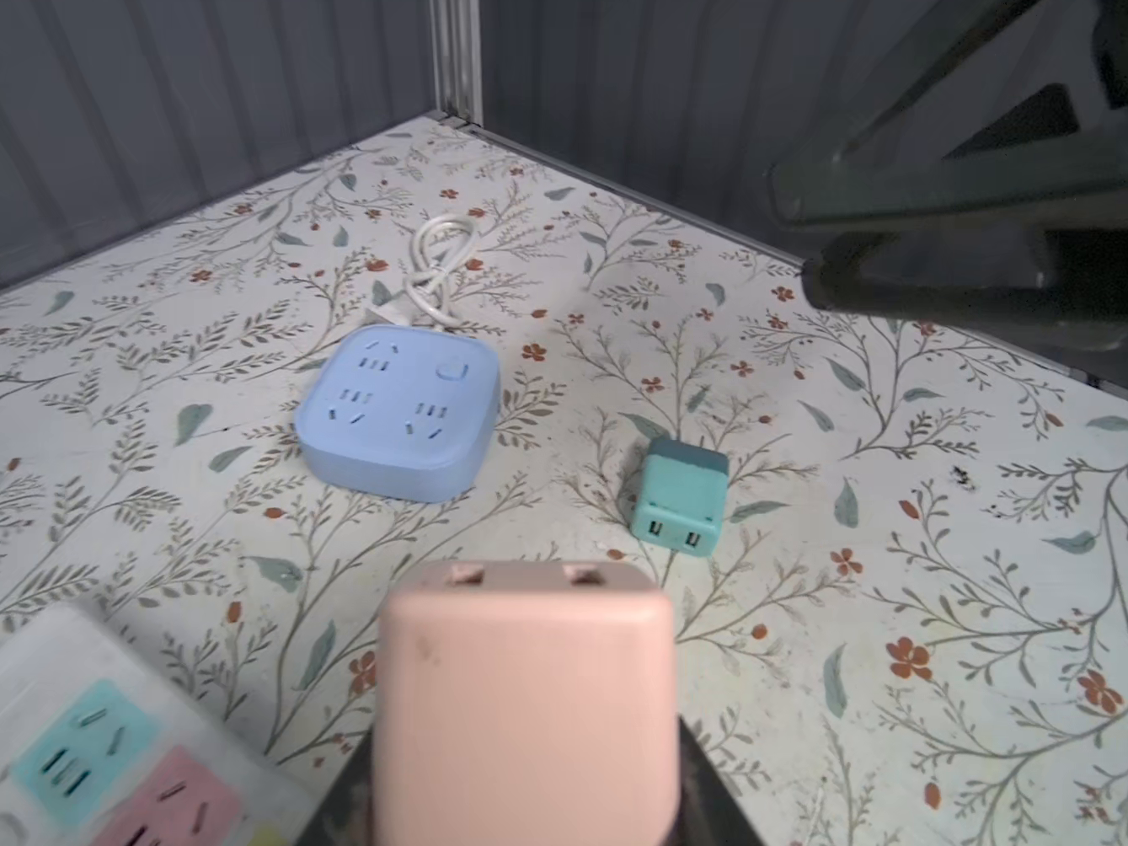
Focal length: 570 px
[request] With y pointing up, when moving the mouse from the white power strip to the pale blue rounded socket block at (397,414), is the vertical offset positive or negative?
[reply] positive
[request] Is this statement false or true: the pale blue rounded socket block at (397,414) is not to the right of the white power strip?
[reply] false
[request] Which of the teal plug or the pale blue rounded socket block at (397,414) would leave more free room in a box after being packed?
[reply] the teal plug
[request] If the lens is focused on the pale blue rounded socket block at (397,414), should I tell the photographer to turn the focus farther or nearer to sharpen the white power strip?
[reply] nearer
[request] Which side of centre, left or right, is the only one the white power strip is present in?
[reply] left
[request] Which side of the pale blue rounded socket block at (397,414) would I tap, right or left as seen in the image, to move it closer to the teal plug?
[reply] left
